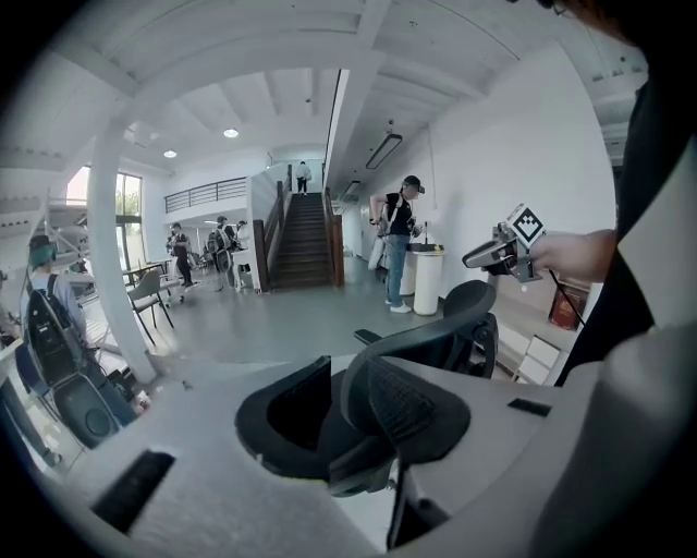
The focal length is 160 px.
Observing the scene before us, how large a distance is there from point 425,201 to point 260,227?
271.4cm

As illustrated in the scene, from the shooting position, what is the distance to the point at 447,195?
1.835 meters

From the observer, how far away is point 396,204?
1.697 meters

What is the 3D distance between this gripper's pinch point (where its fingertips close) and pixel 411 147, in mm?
3411

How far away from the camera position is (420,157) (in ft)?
7.184

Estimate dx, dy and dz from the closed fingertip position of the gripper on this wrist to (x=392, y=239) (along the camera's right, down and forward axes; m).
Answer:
(0.474, -0.472, 1.680)

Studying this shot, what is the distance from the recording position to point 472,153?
1.297m

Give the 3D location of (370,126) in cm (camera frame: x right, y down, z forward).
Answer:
(32.2, -227.6, 198.4)

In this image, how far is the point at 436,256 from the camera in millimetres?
1678

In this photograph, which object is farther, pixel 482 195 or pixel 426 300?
pixel 426 300

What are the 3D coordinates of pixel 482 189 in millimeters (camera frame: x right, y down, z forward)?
(1372, -900, 1301)

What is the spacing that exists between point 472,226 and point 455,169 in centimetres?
75.3

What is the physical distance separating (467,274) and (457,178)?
1159mm

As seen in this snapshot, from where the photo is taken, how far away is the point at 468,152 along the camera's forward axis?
52.46 inches

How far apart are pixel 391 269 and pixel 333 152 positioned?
220.5 cm

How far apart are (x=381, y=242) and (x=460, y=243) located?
3.180 ft

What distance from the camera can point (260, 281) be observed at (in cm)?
276.3

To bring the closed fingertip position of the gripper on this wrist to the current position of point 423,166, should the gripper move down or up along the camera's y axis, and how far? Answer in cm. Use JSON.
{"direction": "up", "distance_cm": 179.1}

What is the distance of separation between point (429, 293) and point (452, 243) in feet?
2.382

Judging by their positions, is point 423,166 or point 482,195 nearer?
point 482,195

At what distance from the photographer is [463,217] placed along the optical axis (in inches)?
64.55

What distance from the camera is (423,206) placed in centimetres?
238.0

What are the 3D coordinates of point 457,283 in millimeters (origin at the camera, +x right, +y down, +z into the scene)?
(1353, 94, 1842)
